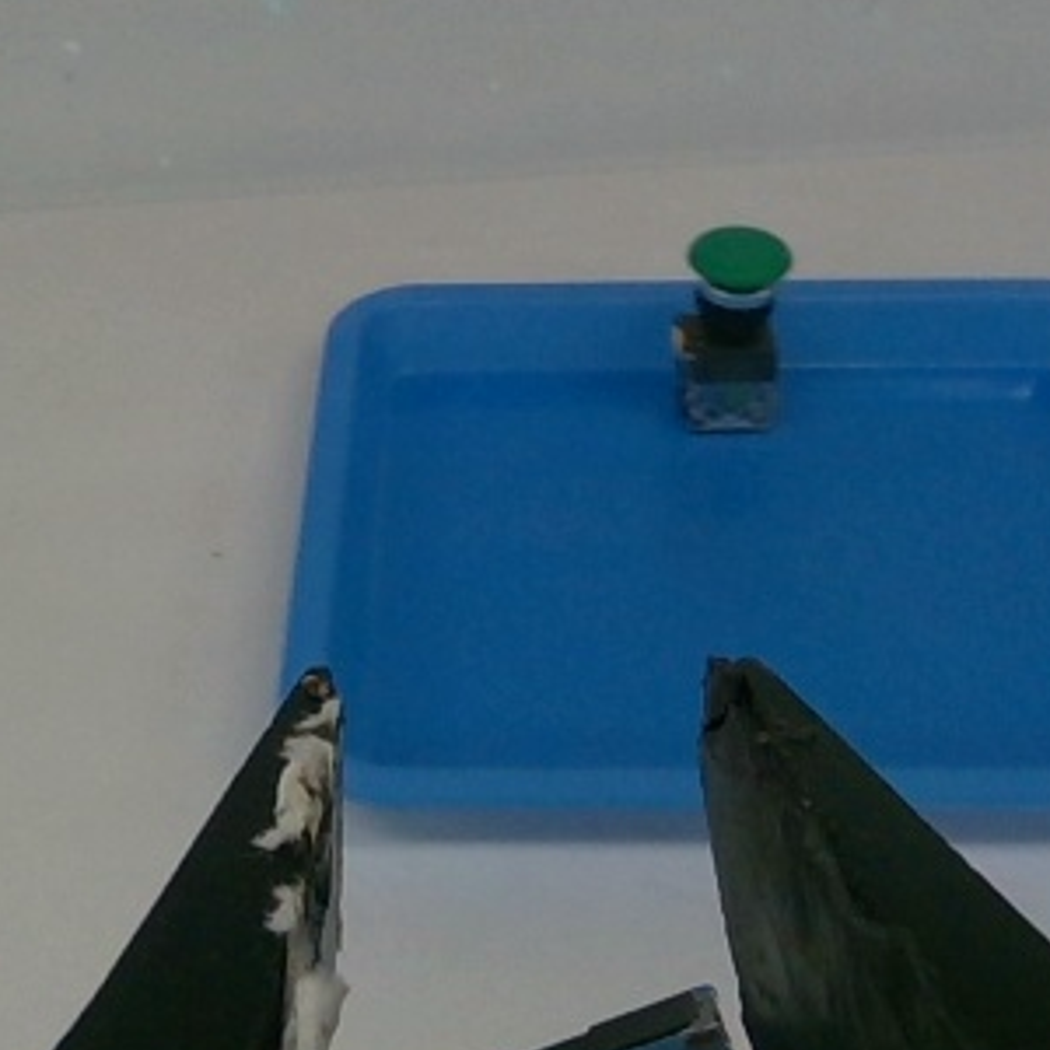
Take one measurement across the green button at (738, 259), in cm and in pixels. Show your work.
True size ≈ 3.6 cm
Endpoints: (687, 259), (789, 259)
Size in the image = 789 - 687 = 102 px
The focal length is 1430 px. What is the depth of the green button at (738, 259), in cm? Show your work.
Depth = focal length * true size / size in the image = 1430 * 3.6 / 102 = 50.5 cm
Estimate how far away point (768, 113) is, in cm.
75.0
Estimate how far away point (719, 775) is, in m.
0.100
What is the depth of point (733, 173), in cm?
72.9
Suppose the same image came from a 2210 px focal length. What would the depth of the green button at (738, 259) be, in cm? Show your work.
Depth = focal length * true size / size in the image = 2210 * 3.6 / 102 = 78.0 cm
